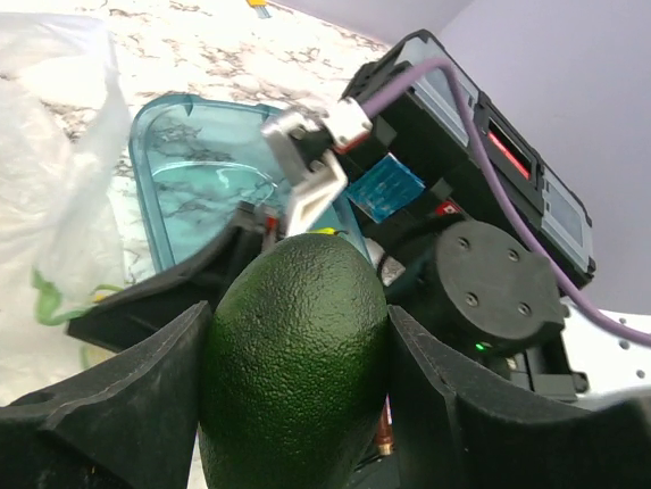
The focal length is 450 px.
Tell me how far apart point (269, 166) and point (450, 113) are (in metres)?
0.24

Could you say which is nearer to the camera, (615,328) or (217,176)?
(615,328)

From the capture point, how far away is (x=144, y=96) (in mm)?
536

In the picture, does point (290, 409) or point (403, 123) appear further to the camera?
point (403, 123)

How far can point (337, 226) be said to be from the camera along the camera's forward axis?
0.54 metres

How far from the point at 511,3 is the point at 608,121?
31.2cm

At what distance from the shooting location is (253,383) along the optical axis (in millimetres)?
111

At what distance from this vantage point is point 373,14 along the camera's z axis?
90.0 cm

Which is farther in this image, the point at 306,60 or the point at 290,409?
the point at 306,60

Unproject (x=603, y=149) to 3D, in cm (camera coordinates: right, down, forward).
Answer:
(48.5, -16.5, 78.2)

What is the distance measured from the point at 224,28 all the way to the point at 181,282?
22.38 inches

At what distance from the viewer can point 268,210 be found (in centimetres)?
24.5

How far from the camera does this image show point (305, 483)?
113 mm

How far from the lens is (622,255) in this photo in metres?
0.77

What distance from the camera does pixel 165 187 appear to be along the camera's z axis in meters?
0.50

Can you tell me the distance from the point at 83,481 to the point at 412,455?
65mm

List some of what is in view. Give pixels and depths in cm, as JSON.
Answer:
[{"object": "dark green fruit", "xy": [292, 403], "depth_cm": 11.0}]

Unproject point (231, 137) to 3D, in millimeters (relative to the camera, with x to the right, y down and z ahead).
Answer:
(-124, -141, 589)
